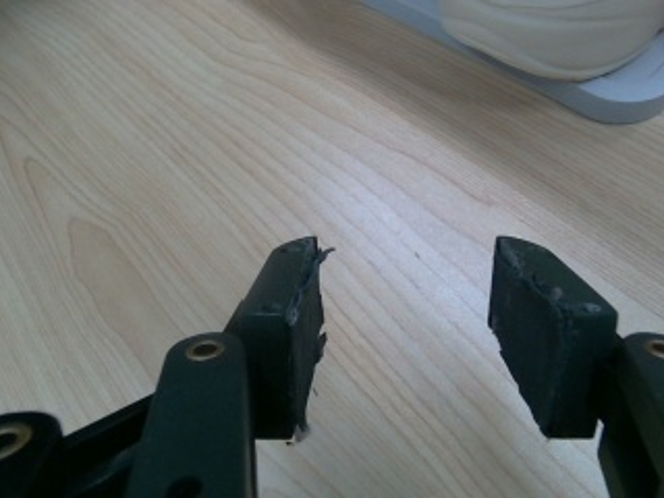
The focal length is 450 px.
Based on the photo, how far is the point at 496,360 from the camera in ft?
0.478

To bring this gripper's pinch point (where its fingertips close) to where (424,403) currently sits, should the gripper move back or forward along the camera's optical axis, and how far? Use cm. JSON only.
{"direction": "forward", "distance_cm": 3.6}

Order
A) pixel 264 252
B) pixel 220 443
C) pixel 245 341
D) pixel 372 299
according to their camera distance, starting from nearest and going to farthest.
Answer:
pixel 220 443
pixel 245 341
pixel 372 299
pixel 264 252

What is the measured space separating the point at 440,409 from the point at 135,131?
0.202m

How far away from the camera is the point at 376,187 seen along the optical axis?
0.186m

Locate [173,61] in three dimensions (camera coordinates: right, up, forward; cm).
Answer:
(-8.7, 10.4, 25.7)

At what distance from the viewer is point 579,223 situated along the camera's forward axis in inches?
6.12

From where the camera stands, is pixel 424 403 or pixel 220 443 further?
pixel 424 403

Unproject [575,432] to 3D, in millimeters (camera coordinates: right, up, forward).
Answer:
(42, -32, 74)

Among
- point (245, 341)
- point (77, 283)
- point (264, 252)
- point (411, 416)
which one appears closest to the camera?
point (245, 341)

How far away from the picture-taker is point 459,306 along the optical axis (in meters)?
0.156

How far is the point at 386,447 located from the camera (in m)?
0.145

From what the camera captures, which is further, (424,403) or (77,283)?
(77,283)

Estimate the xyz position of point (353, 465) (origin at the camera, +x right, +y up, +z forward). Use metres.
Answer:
(0.007, -0.070, 0.146)

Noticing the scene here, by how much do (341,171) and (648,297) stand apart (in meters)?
0.124

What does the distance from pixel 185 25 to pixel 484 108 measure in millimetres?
182

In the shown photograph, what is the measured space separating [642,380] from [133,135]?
24.4 centimetres

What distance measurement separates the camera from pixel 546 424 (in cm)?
7.5

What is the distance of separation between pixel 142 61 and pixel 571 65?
0.226 meters

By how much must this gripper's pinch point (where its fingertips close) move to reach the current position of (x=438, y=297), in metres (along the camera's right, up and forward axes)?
(0.020, -0.011, 0.048)

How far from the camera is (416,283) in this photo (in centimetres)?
16.4

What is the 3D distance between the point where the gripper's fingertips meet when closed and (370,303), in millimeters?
57

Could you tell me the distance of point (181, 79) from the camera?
0.248 meters

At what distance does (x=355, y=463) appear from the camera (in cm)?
14.6

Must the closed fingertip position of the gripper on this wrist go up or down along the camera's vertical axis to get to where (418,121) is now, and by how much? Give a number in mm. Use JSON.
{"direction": "up", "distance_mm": 62}

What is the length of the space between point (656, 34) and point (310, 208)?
0.152 meters
